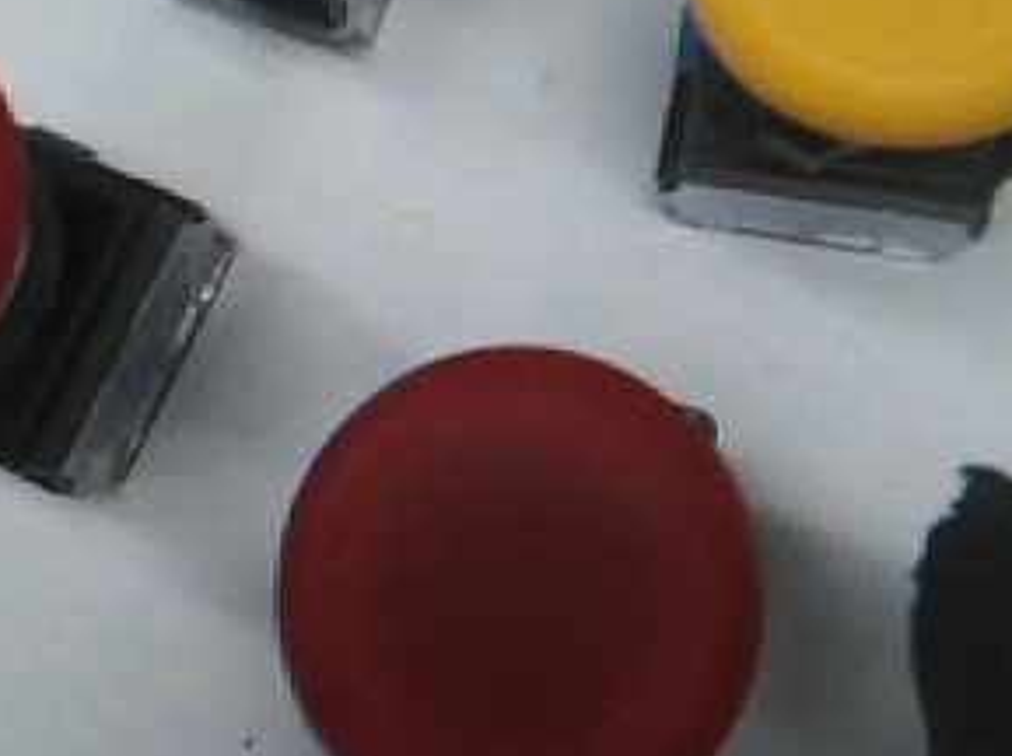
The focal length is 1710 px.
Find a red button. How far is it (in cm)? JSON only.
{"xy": [516, 561], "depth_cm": 13.4}
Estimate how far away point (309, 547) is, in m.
0.136
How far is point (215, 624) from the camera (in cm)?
21.0
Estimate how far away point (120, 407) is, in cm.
20.2
